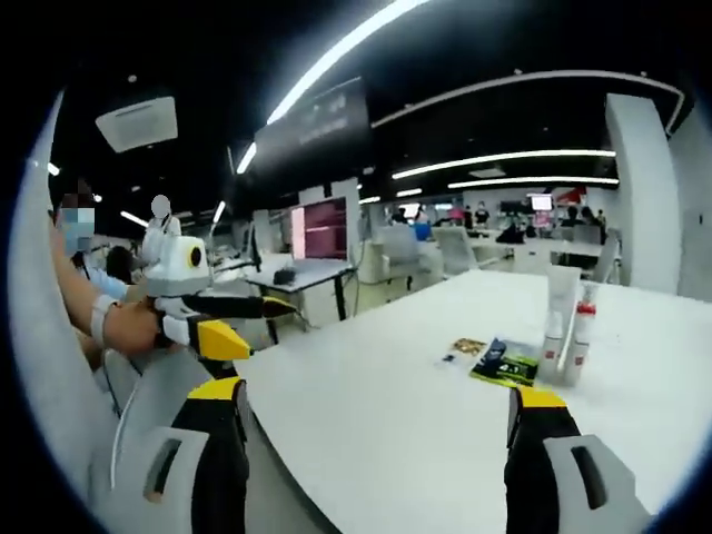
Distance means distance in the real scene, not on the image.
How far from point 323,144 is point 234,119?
2647 millimetres

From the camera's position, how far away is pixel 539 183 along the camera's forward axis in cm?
410.0

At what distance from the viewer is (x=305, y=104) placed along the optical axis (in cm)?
65.5

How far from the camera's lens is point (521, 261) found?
201.3 cm

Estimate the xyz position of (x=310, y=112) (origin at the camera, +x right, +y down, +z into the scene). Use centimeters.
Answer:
(-21.2, -58.3, 65.4)

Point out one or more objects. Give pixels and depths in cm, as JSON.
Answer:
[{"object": "monitor", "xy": [323, 228], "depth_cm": 81.9}, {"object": "skincare products", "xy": [567, 328], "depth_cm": 26.4}]

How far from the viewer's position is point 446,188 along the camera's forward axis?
5212 millimetres

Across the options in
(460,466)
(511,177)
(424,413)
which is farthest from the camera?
(511,177)

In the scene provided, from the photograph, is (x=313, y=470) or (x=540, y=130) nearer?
(x=313, y=470)

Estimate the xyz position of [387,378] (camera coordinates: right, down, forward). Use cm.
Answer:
(2.8, 17.4, 38.3)

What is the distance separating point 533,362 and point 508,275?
769 millimetres

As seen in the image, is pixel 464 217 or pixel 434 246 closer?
pixel 434 246

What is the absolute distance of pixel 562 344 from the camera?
0.265 metres

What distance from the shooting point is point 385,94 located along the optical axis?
229.7cm

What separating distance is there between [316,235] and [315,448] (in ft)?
2.397

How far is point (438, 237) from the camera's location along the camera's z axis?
212.9 cm

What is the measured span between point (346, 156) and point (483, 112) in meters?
3.272

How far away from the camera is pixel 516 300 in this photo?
659 mm
